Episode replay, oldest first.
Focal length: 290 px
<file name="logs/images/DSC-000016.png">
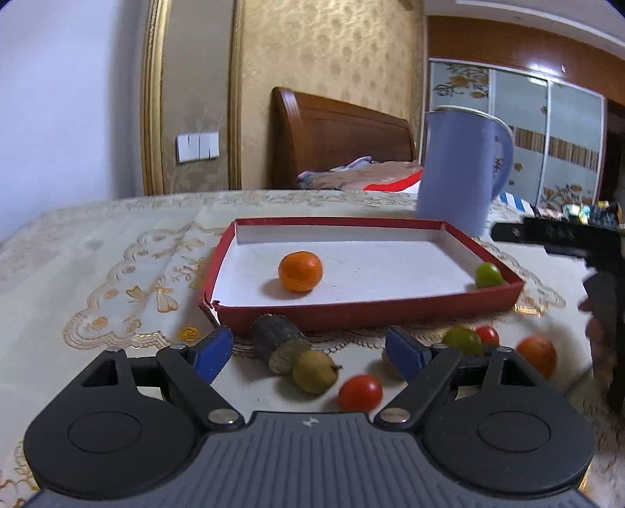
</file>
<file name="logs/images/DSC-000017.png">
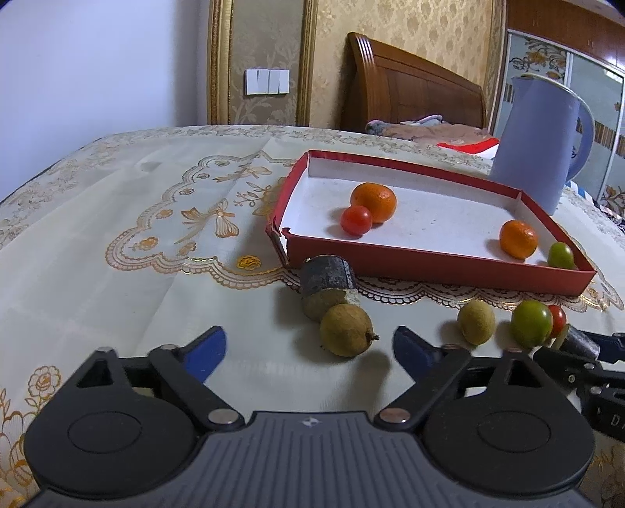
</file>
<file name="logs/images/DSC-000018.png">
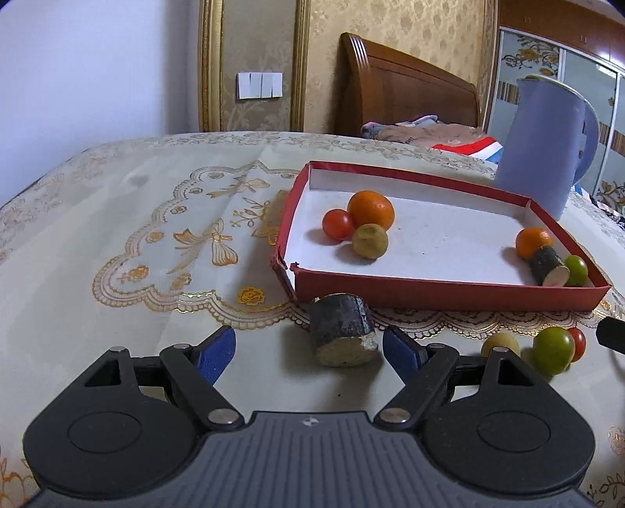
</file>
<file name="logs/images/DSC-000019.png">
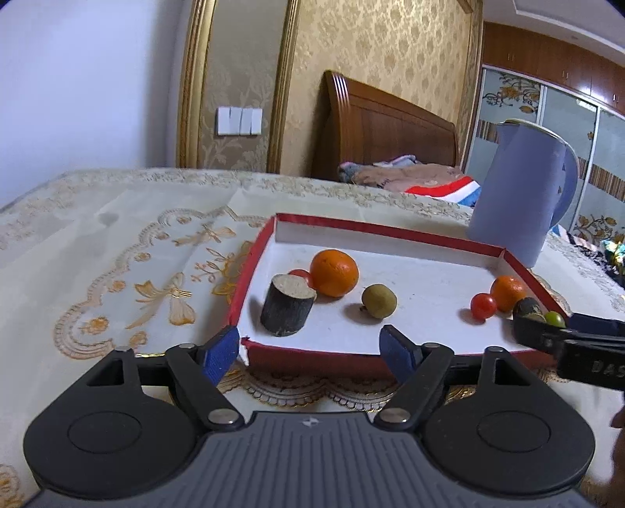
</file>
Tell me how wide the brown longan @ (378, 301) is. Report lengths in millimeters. 27 millimetres
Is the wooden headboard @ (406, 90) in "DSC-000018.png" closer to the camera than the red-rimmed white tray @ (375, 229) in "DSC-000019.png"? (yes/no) no
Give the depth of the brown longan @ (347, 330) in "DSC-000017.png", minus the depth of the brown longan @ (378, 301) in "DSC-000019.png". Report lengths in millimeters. -83 millimetres
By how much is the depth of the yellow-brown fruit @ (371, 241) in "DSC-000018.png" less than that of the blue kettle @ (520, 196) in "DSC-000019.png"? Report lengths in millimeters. 145 millimetres
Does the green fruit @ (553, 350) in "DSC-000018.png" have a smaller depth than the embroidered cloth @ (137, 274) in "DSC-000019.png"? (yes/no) yes
